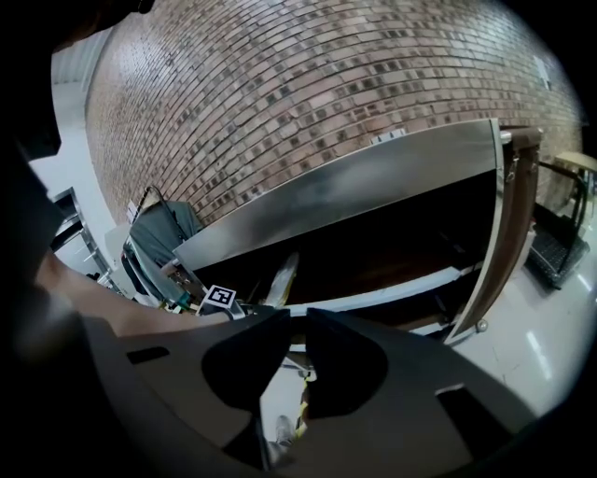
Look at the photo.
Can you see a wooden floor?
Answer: nope
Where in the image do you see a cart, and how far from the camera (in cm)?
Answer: (x=373, y=187), 16 centimeters
